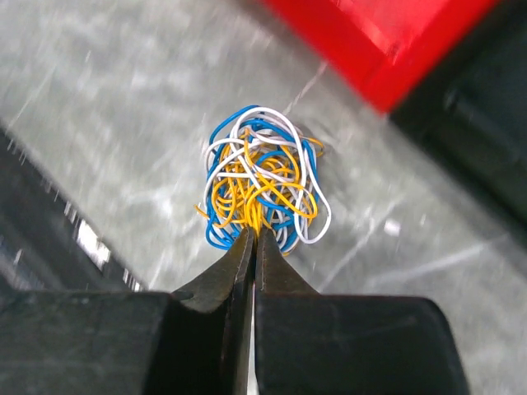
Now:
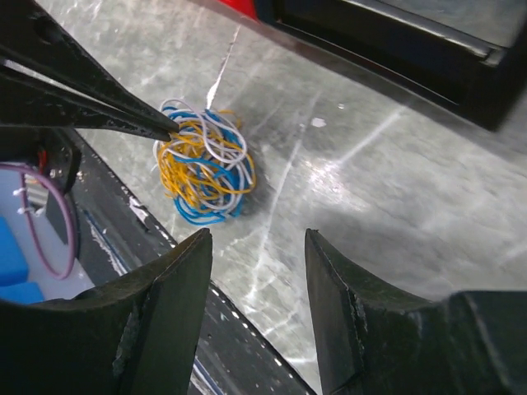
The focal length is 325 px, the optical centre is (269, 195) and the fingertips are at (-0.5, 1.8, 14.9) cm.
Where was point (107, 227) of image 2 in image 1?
[23, 249]
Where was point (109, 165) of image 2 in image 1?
[41, 169]
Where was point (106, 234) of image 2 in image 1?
[20, 260]
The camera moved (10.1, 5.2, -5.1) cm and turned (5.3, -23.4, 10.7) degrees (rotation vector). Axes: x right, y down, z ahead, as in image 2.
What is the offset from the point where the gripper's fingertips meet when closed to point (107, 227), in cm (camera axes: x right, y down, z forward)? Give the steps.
Match in image 1: (23, 249)
Lens distortion: small
Corrected for the turn = (23, 249) rotated by (-5.3, 23.4, -10.7) degrees = (200, 295)
Shift in x = 200 - 107 = 93 px
Pixels from centre = 200 - 269 = -69 px
Depth = (focal length × move right - pixels from centre × move ahead) / shift = (325 × 10.1 - (-69) × (-5.1)) / 93 = (3282.5 - 351.9) / 93 = 2930.6 / 93 = 31.5 cm
Right of the camera ≈ -15.9 cm
Down from the camera ≈ 3.1 cm
From the fingertips = (right, down, depth) - fingertips = (-15.9, 3.1, 31.5) - (-0.5, 1.8, 14.9) = (-15.4, 1.3, 16.6) cm
Between the fingers? no
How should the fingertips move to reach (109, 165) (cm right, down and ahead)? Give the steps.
Match in image 1: (41, 169)
Lens distortion: small
Corrected for the turn = (41, 169) rotated by (-5.3, 23.4, -10.7) degrees = (203, 226)
Shift in x = 203 - 109 = 94 px
Pixels from centre = 203 - 269 = -66 px
Depth = (focal length × move right - pixels from centre × move ahead) / shift = (325 × 10.1 - (-66) × (-5.1)) / 94 = (3282.5 - 336.6) / 94 = 2945.9 / 94 = 31.3 cm
Right of the camera ≈ -15.6 cm
Down from the camera ≈ -2.9 cm
From the fingertips = (right, down, depth) - fingertips = (-15.6, -2.9, 31.3) - (-0.5, 1.8, 14.9) = (-15.1, -4.7, 16.4) cm
Between the fingers? no
